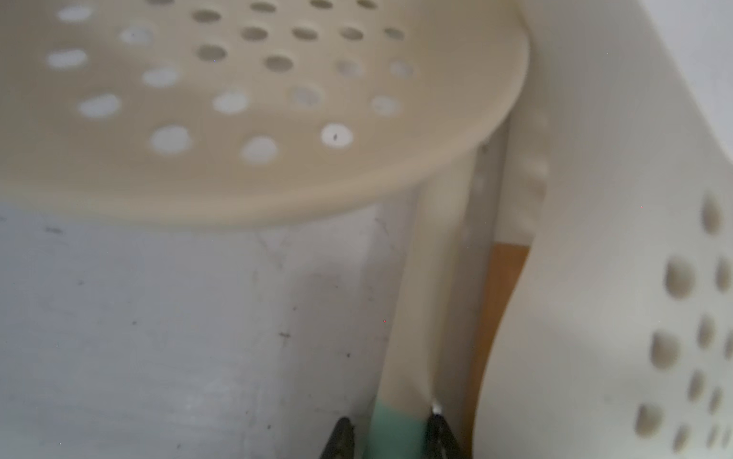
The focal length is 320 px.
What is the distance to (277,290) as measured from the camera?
0.09m

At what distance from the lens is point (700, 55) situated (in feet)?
0.33

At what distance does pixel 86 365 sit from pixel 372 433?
7.7 cm

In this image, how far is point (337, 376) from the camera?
0.306ft

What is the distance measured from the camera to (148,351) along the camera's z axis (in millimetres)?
89

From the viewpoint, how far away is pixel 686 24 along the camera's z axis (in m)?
0.10

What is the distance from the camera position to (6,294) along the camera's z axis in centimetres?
8.6

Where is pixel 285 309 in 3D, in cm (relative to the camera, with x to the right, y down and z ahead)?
(-2.2, 2.1, 9.2)

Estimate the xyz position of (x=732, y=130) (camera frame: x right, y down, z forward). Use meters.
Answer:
(0.124, -0.031, 0.102)

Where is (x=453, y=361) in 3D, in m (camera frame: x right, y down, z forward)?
(0.027, 0.038, 0.095)

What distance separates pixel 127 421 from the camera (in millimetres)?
89

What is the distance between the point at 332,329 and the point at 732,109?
14.9 centimetres

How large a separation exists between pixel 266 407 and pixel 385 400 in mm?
36

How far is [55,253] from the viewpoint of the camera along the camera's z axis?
0.286 feet

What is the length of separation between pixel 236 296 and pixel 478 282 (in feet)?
0.23

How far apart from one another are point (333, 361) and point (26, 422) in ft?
0.26

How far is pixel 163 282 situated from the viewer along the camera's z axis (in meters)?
0.09

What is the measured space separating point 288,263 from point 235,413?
42 millimetres
